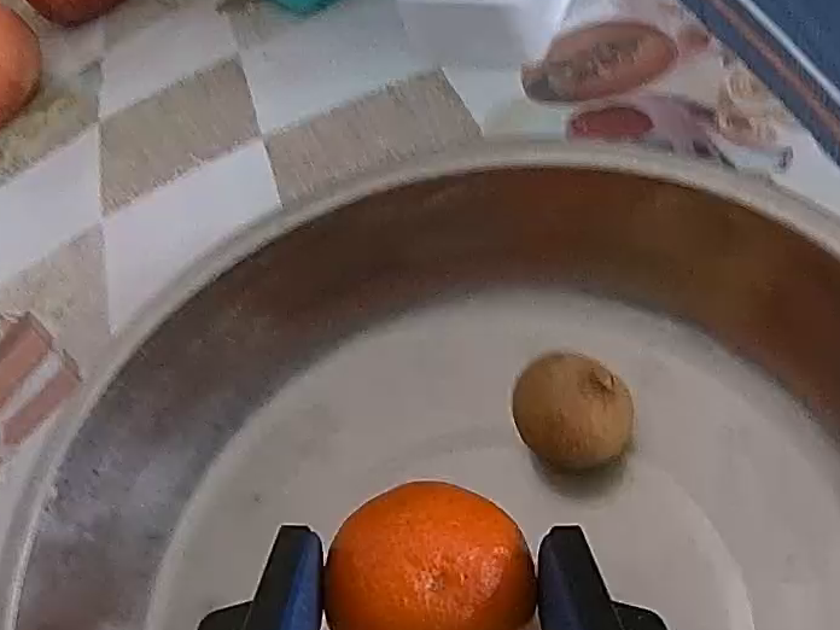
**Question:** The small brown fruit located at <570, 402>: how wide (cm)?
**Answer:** 2.6 cm wide.

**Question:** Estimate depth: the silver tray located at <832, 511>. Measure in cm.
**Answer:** Maybe 14.3 cm.

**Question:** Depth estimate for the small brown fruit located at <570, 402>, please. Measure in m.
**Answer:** Approximately 0.150 m.

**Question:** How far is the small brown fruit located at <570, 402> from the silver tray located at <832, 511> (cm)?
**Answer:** They're about 6.5 cm apart.

